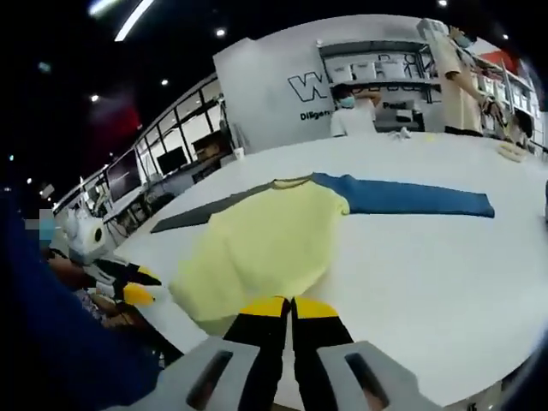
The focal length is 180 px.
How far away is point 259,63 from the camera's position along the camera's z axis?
2141mm

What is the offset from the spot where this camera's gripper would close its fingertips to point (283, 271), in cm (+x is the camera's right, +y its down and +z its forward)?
(-1.3, 1.7, 9.7)

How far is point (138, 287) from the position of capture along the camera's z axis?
18.5 centimetres

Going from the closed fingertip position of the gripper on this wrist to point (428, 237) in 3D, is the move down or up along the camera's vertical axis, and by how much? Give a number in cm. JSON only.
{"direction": "up", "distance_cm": 2.3}

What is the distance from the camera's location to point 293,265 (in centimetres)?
22.8

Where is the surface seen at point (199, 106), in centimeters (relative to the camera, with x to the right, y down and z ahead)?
(-205.0, -257.0, 339.7)

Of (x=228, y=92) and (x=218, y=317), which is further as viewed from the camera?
(x=228, y=92)

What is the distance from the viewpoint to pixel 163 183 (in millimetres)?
2452

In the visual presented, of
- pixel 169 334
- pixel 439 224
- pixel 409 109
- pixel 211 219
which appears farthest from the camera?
pixel 409 109

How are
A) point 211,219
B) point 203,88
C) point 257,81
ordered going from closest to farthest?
point 211,219, point 257,81, point 203,88

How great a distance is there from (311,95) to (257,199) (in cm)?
261.8

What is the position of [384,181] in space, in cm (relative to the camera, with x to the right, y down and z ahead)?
(22.5, -7.4, 36.3)

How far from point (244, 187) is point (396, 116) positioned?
2.316 metres

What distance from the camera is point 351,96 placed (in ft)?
4.475

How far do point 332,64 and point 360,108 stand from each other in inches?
49.42

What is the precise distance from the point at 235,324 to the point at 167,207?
861mm

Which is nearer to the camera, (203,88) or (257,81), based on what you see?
(257,81)

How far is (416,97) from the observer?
1.704m

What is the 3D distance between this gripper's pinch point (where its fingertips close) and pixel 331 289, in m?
0.079

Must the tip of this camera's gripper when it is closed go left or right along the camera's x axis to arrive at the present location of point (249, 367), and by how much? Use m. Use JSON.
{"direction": "left", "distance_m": 0.024}

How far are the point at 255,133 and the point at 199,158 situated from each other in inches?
39.64

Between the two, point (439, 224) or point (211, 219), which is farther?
point (211, 219)

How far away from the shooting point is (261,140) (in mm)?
2853

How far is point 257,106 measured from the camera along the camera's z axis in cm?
255.7

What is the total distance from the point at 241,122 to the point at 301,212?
2.934m

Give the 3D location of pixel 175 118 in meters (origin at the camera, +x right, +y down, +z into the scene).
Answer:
(-2.898, -2.547, 3.667)

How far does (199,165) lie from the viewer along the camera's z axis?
2.301 m
